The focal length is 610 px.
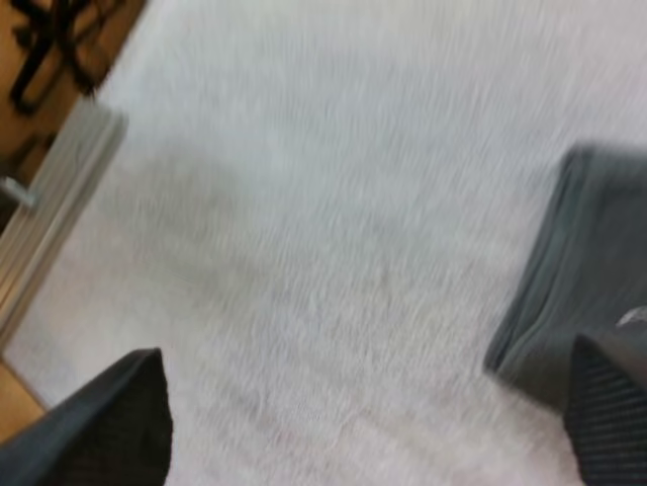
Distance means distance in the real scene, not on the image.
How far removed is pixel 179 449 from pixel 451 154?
281 millimetres

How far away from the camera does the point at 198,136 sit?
1.820ft

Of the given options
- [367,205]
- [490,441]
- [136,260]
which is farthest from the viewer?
[136,260]

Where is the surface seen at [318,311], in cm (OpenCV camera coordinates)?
(-0.8, 4.1, 42.4)

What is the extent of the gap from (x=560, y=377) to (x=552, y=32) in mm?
218

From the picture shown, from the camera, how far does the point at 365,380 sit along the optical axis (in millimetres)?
388

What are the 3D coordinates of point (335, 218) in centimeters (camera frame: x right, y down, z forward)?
(0.3, -2.5, 44.4)

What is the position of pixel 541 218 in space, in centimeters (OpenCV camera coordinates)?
(12.3, -2.0, 36.2)

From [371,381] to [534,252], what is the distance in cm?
12.6

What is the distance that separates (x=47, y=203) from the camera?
24.76 inches

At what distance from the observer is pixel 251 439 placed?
1.362 ft

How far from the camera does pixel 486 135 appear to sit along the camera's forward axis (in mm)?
399

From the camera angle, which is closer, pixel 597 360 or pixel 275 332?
pixel 597 360

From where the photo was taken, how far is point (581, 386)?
108 millimetres

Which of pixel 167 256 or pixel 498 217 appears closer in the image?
pixel 498 217

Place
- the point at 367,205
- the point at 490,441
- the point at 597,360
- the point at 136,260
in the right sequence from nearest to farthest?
the point at 597,360
the point at 490,441
the point at 367,205
the point at 136,260

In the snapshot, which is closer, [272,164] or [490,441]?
[490,441]

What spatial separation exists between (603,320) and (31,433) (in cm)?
30.8

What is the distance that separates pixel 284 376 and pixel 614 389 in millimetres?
340

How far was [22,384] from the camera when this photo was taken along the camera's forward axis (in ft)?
1.85

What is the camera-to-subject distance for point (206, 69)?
581 mm

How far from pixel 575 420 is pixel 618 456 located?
18 mm

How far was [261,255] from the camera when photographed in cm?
46.8
